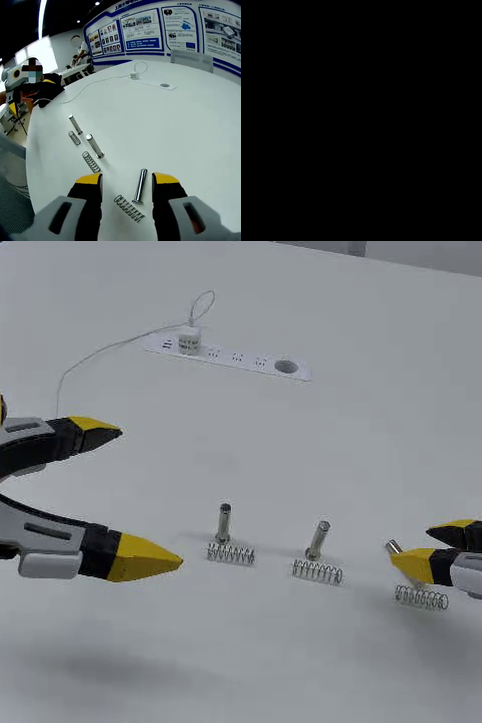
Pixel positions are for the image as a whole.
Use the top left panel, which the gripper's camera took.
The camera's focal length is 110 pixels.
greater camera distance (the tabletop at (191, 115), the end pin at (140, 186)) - The tabletop
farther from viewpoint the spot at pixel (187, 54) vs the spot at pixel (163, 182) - The spot at pixel (187, 54)
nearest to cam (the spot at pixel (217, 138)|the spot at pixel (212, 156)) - The spot at pixel (212, 156)
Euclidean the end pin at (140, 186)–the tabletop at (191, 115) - 22.3cm
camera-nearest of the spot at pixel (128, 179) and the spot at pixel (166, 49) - The spot at pixel (128, 179)
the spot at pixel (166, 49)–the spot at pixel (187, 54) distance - 135.6cm
